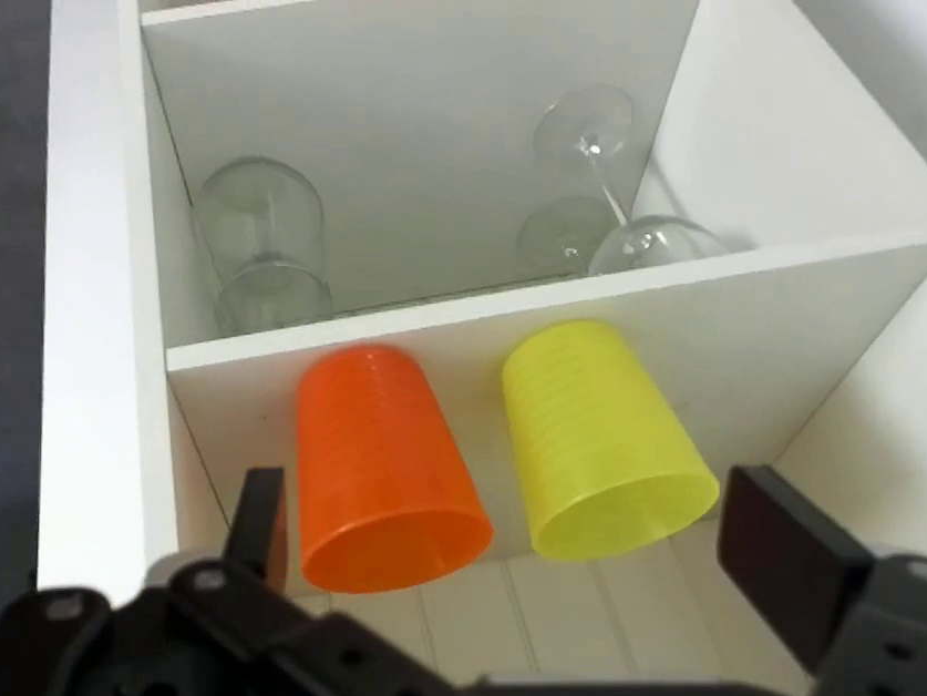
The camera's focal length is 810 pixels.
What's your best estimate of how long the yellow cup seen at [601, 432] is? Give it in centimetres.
10.3
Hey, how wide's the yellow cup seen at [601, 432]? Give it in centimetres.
6.8
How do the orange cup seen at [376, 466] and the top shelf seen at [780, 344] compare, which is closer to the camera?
orange cup
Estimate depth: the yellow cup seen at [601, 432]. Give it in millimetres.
326
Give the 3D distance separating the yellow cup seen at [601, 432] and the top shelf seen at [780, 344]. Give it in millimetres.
148
